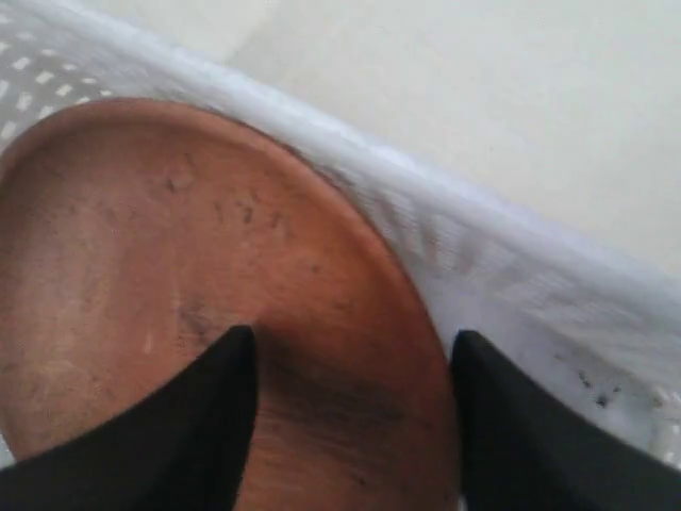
1. the depth at the surface at (52, 32)? Round it.
Its depth is about 12cm.
2. Depth estimate for the surface at (225, 63), please. Round it.
Maybe 19cm.
3. distance camera the surface at (203, 98)
Round it.
It's roughly 10cm from the lens.
